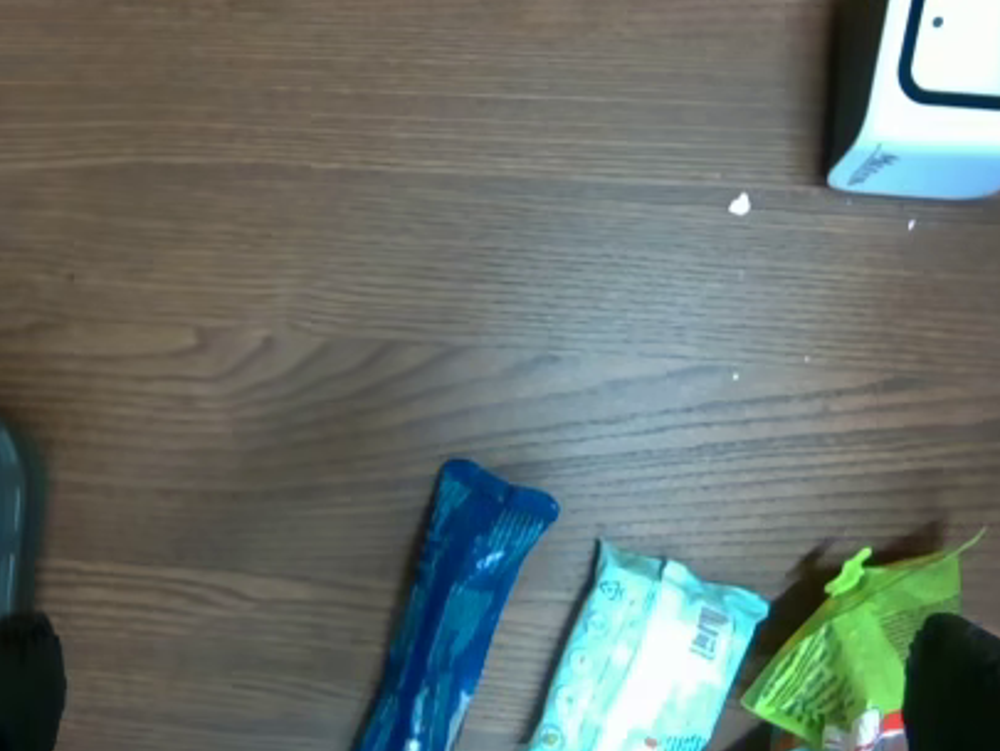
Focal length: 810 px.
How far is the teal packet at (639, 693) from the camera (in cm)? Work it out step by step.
True size: about 7.5 cm
Edges: (560, 663), (714, 722)
Apparent size = sqrt((714 - 560)^2 + (722 - 663)^2) = 165 px
Distance from the camera = focal length * true size / apparent size = 810 * 7.5 / 165 = 36.8 cm
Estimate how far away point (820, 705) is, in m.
0.354
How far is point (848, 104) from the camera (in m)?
0.391
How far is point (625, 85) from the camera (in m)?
0.422
